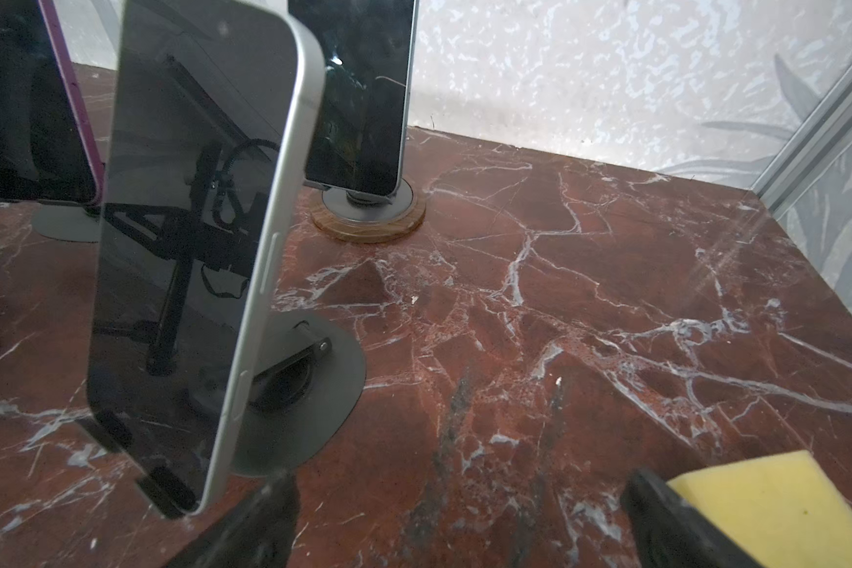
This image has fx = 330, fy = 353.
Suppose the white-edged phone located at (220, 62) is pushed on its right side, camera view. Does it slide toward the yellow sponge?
no
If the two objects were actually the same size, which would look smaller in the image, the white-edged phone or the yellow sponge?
the yellow sponge
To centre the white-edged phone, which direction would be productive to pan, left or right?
left
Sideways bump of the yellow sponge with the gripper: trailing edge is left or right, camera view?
left
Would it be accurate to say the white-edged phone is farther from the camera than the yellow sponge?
no
